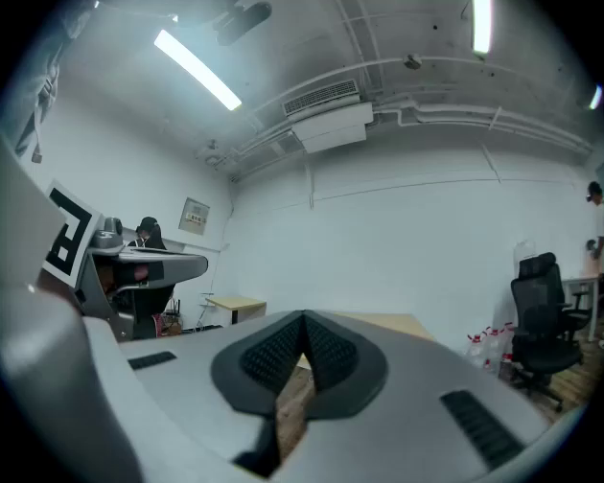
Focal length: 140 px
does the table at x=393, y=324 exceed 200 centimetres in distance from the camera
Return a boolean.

False

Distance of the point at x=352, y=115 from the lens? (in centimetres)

115.9

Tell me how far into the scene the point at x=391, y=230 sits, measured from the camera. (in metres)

1.263

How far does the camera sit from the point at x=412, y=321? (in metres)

0.857

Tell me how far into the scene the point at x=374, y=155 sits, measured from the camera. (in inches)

59.3

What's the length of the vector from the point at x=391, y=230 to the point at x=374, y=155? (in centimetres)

97.3

